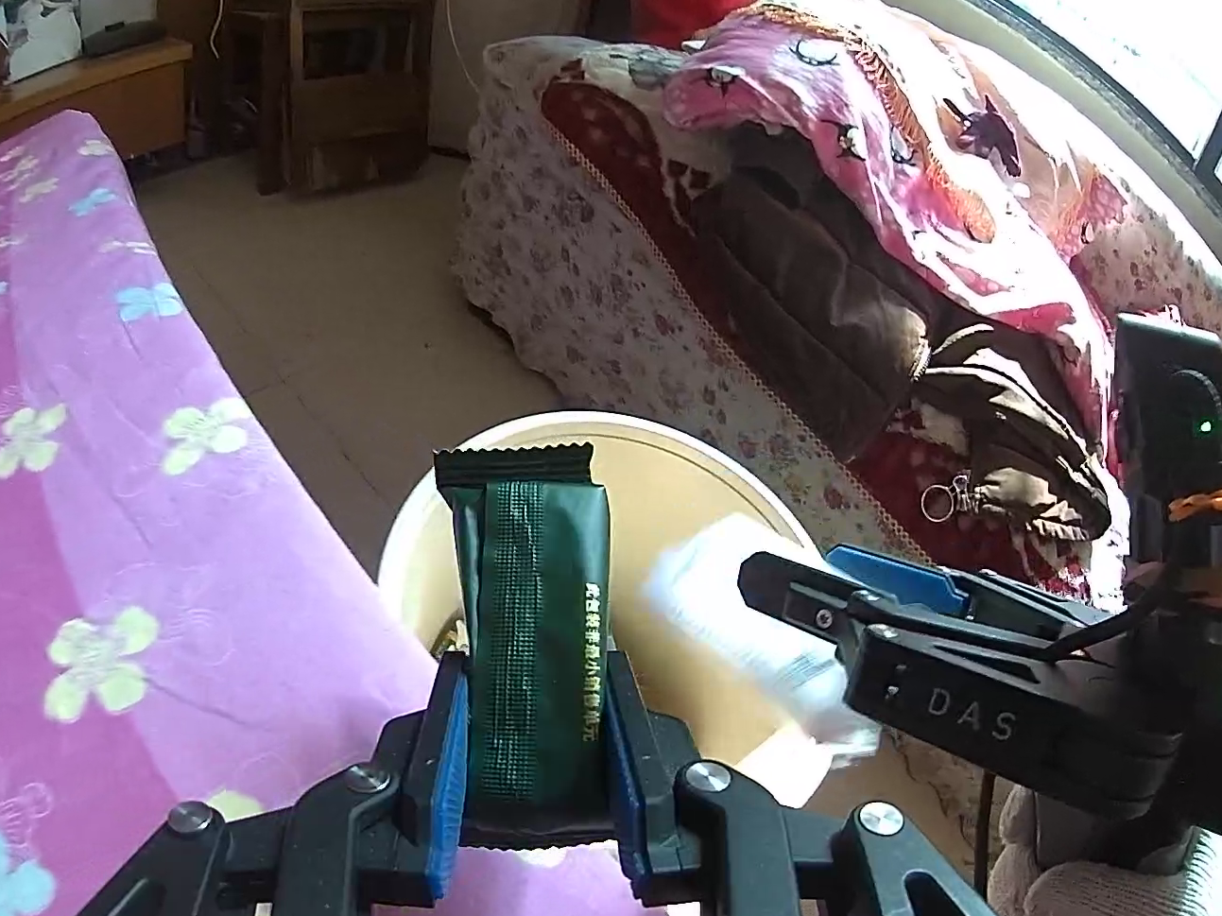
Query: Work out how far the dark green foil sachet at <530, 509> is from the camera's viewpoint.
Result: 12.1 cm
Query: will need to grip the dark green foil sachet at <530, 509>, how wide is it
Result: 2.7 cm
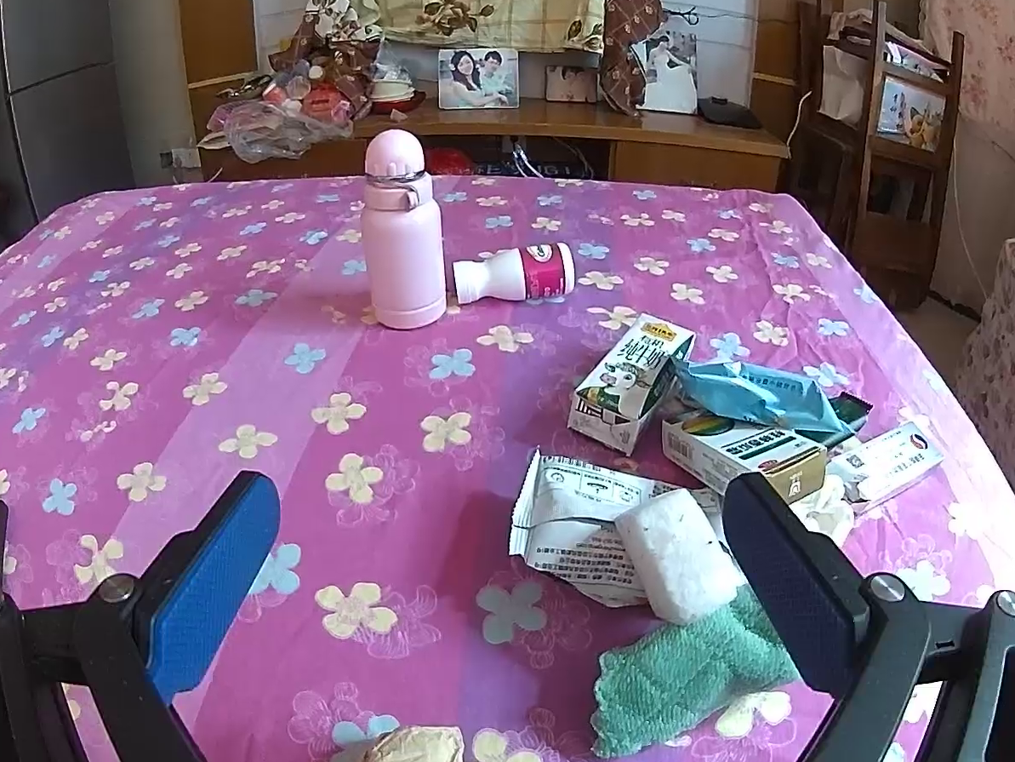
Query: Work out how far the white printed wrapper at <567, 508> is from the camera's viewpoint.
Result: 24.8 cm
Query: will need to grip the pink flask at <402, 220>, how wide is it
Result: 6.4 cm
